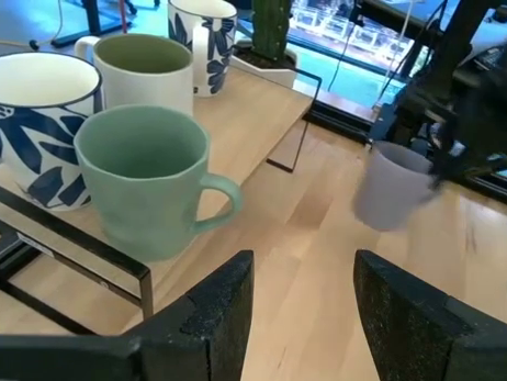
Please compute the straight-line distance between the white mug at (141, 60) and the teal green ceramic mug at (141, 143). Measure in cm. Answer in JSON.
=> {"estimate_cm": 15.1}
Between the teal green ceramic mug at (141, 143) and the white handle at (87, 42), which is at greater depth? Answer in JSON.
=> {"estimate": "white handle"}
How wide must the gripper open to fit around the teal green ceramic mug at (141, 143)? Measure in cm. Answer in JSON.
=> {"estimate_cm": 9.0}
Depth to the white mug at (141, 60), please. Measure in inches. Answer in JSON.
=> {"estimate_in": 14.9}
